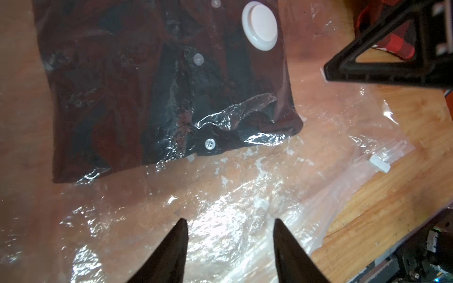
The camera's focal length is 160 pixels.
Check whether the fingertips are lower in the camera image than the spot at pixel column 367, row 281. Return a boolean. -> false
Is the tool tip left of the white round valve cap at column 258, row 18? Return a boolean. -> true
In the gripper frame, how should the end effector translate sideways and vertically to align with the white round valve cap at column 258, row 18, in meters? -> 0.032 m right, then 0.118 m up
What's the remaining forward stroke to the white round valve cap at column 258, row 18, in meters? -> 0.137 m
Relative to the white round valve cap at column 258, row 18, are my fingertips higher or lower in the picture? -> lower
